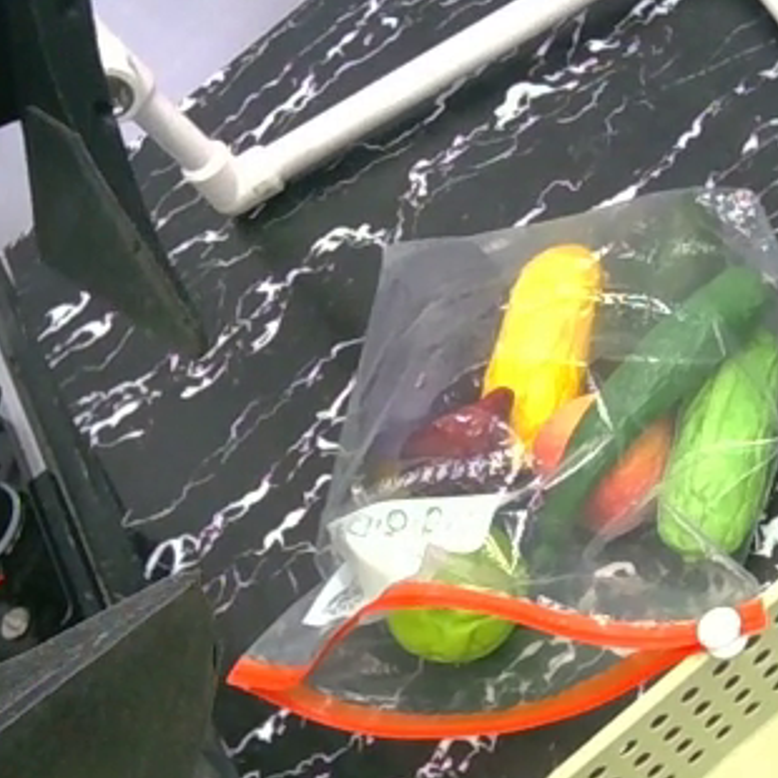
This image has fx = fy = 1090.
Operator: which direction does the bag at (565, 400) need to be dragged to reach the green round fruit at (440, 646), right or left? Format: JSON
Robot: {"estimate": "left"}
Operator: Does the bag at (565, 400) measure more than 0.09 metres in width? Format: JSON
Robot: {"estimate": true}
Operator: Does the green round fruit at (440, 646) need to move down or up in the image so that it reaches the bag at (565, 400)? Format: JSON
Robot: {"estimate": "up"}
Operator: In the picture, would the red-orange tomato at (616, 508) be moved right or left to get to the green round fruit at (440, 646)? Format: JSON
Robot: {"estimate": "left"}
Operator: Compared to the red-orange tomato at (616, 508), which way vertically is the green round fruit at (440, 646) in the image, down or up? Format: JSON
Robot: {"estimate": "down"}
